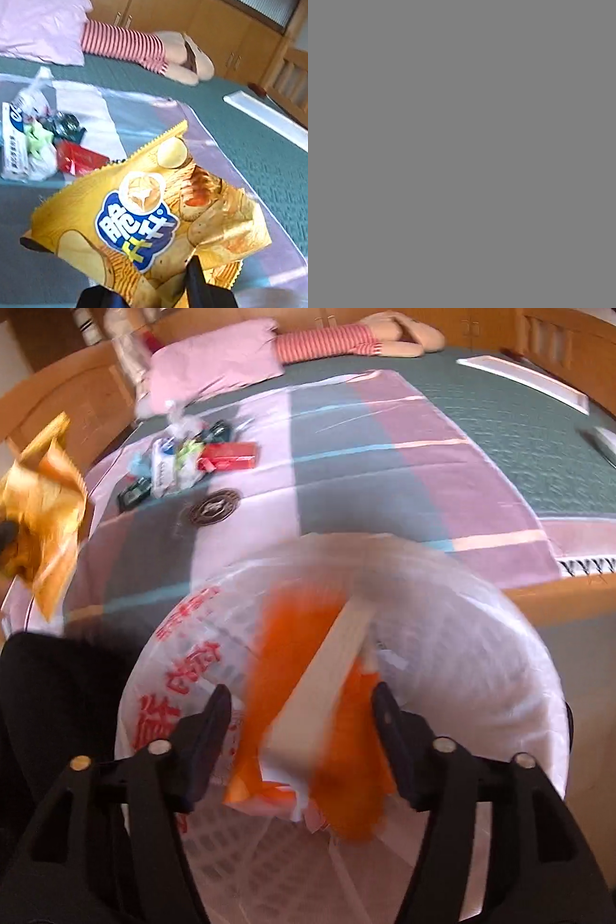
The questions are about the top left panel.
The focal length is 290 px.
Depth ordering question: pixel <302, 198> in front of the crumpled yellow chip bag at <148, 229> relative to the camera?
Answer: nope
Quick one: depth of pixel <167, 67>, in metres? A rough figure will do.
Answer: 1.23 metres
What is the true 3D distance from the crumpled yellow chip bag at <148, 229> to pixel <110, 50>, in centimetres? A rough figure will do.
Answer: 117 centimetres
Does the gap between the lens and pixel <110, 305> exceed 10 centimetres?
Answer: nope
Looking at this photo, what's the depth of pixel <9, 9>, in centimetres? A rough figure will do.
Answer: 85 centimetres
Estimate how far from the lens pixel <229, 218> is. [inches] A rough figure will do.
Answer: 5 inches
